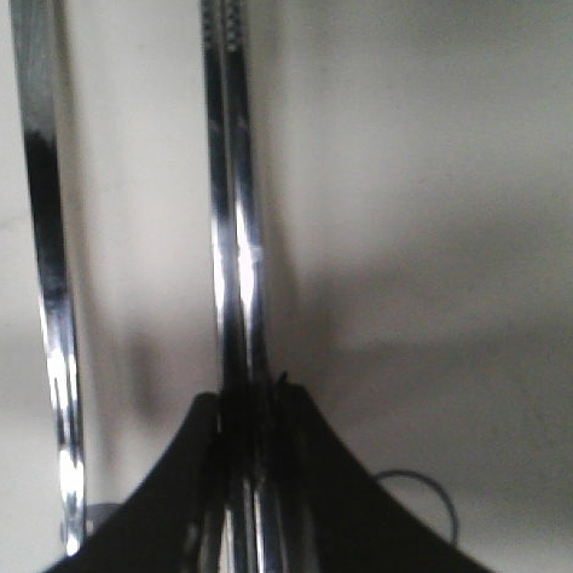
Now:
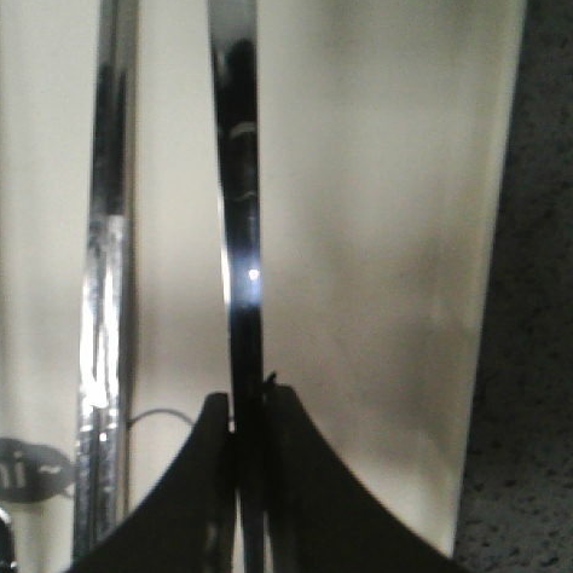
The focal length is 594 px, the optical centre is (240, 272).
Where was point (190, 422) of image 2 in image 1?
hidden
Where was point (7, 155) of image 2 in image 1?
[95, 172]
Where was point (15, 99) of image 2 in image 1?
[99, 105]
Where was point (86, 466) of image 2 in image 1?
hidden
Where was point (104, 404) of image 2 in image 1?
hidden
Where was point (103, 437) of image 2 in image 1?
hidden
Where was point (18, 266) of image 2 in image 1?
[116, 302]
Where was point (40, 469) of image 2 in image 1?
hidden
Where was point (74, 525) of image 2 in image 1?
out of view
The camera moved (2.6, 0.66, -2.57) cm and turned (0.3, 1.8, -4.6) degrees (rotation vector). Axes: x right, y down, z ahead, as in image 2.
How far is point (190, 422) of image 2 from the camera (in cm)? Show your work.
Match in image 1: hidden, so can't triangulate
Depth by eye ≈ 15.7 cm
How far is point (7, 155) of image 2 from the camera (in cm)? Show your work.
Match in image 1: (95, 172)
Lens distortion: small
Corrected for the turn = (95, 172) rotated by (-0.3, -1.8, 4.6) degrees = (84, 162)
Parallax in x = 84 − 7 = 77 px
Pixels from centre = 84 − 240 = -156 px
Depth = (focal length × move right − pixels from centre × move ahead) / parallax = (594 × 2.6 − (-156) × (-2.57)) / 77 = (1544.4 − 400.92) / 77 = 1143.48 / 77 = 14.9 cm
